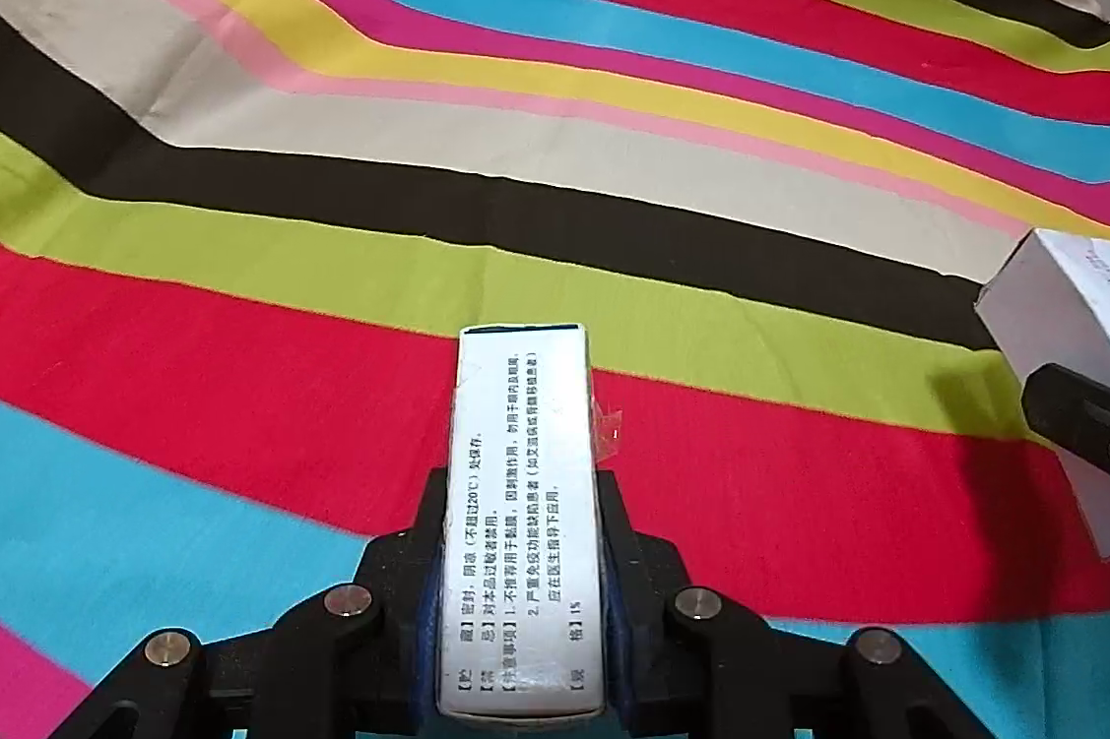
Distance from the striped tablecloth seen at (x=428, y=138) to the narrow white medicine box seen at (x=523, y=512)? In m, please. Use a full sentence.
The direct distance between the narrow white medicine box and the striped tablecloth works out to 0.201 m.
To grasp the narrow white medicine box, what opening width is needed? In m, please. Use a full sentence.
From the image, the width of the narrow white medicine box is estimated at 0.025 m.
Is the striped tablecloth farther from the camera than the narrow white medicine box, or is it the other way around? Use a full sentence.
Measured from the camera, the farther of the striped tablecloth and the narrow white medicine box is the striped tablecloth.
